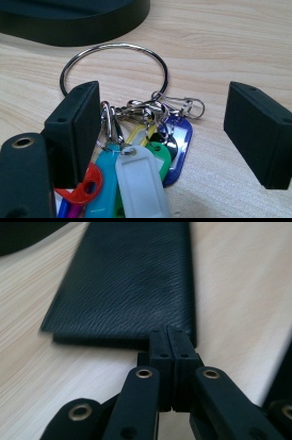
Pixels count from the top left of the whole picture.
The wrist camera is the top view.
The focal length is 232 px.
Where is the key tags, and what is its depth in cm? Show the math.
Location: (141, 172)
Endpoints: (120, 188), (160, 179)
Size in the image = √((160 - 120)² + (188 - 179)²) = 41 px
Physical size ≈ 2.1 cm
Distance from the camera = focal length × physical size / size in the image = 232 × 2.1 / 41 = 11.9 cm
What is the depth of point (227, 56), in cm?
20.6
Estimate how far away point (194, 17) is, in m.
0.250
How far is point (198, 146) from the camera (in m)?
0.147
